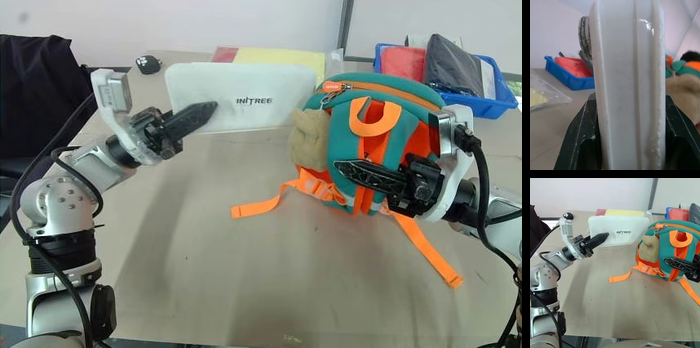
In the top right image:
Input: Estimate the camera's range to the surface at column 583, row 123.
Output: About 2.4 in
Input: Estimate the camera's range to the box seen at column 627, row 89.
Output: About 2.3 in
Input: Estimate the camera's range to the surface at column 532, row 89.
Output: About 17.7 in
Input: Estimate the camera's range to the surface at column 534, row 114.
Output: About 14.4 in
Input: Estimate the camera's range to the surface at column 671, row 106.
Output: About 2.8 in
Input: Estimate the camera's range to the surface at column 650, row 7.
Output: About 2.3 in
